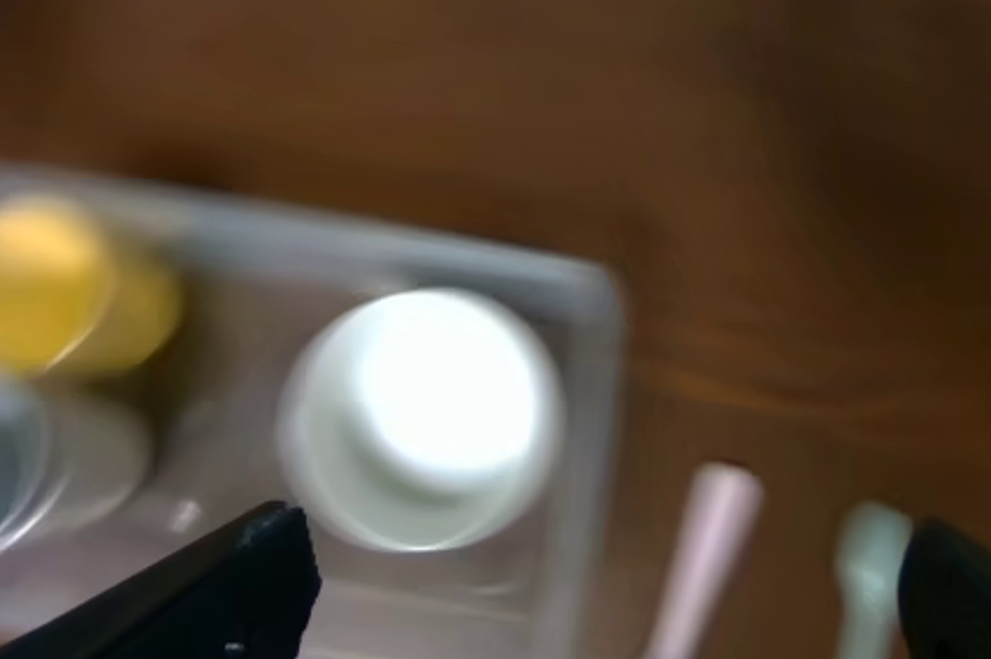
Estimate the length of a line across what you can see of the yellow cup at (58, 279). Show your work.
Physical span ≈ 7.7 cm
Endpoints: (38, 372), (75, 205)
Span in the image = √((75 − 38)² + (372 − 205)²) = 171 px
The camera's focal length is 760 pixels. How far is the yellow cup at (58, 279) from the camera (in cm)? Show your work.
Distance = focal length × physical span / span in the image = 760 × 7.7 / 171 = 34.2 cm
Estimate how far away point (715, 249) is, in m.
0.433
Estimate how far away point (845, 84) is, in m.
0.452
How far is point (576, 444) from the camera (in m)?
0.413
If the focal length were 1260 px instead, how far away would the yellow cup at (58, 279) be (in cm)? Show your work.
Distance = focal length × physical span / span in the image = 1260 × 7.7 / 171 = 56.7 cm
